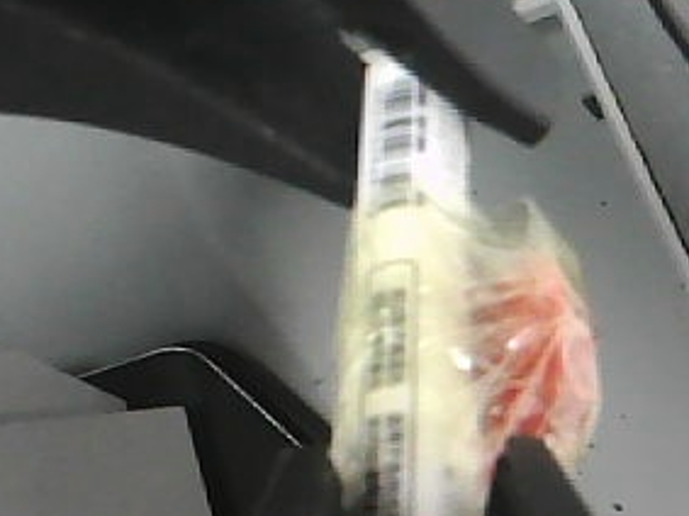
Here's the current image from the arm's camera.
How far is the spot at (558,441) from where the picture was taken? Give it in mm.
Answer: 128
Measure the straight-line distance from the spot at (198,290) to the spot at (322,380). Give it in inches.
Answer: 6.0
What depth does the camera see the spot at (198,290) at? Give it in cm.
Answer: 117.0
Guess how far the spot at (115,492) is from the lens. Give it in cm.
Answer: 82.3
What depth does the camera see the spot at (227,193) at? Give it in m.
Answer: 1.192
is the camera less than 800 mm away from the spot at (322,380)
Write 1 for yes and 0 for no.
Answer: 0
